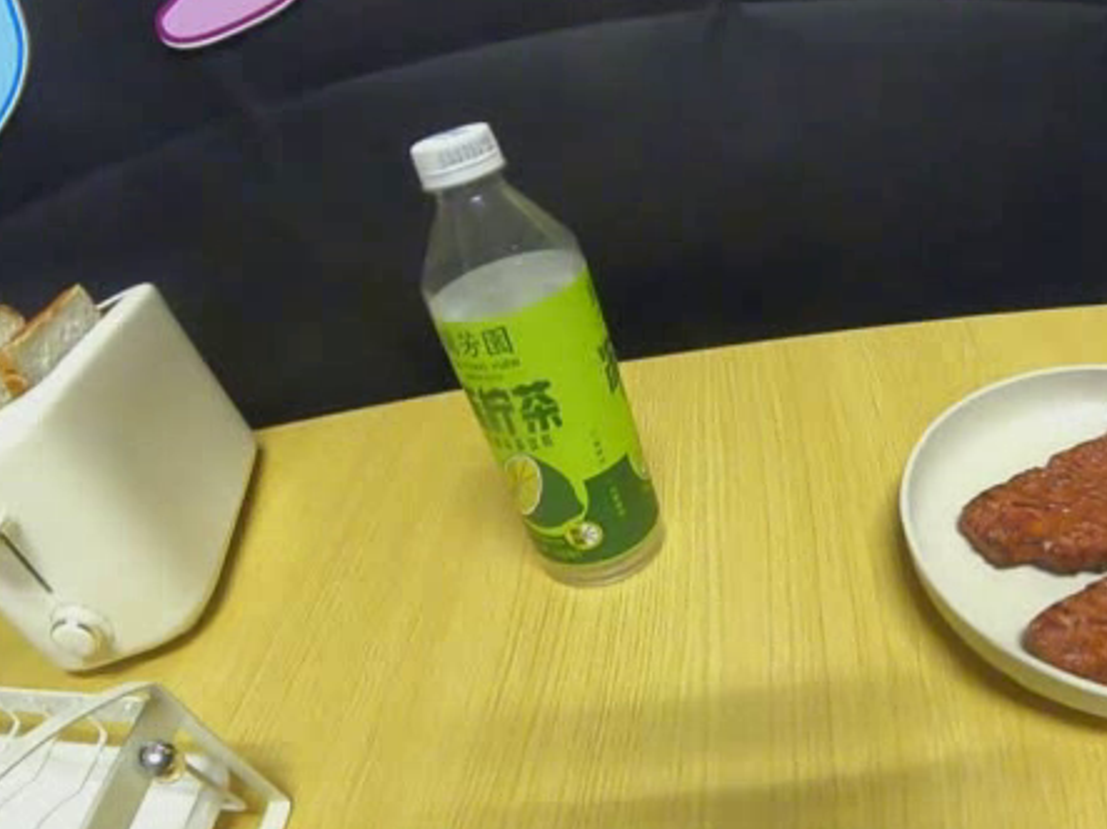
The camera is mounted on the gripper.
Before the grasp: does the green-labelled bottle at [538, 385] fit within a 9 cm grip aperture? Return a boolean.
true
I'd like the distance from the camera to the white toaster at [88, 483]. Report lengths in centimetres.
Approximately 33.6 cm.
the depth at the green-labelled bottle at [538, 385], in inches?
Close to 10.9 in.
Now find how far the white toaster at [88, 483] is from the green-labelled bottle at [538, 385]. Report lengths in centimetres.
approx 22.8 cm
